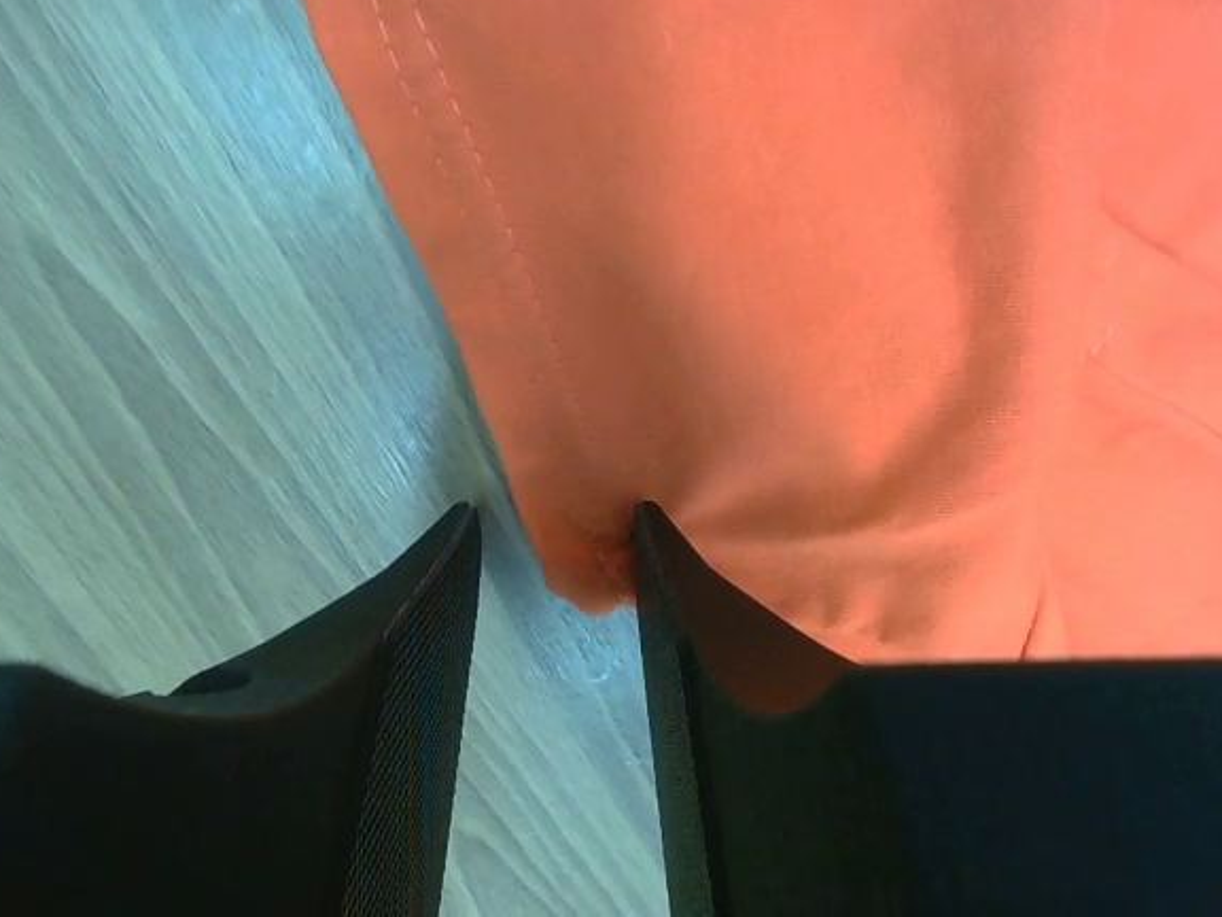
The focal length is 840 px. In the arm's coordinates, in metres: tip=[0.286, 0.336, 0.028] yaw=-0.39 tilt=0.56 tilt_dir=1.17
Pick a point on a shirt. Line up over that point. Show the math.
Shirt: pixel (792, 217)
Going straight down, the gripper lands at: (554, 515)
Offset right in the picture ≈ 0.037 m
Offset up in the picture ≈ 0.053 m
Picture right, in the arm's axes = (cos(yaw), sin(yaw)) = (cos(-0.39), sin(-0.39)) = (0.925, -0.380)
Picture up, in the arm's axes = (-sin(yaw), cos(yaw)) = (0.380, 0.925)
Move = offset right * picture right + offset up * picture up = 0.037 * (0.925, -0.380) + 0.053 * (0.380, 0.925) = (0.054, 0.035) m
Goal = tip + move = (0.286, 0.336) + (0.054, 0.035) = (0.340, 0.371) m
Distance to move = sqrt(0.054^2 + 0.035^2) = 0.064 m
Lined up before moving (within 0.02 m)? 0.064 >= 0.02, so no
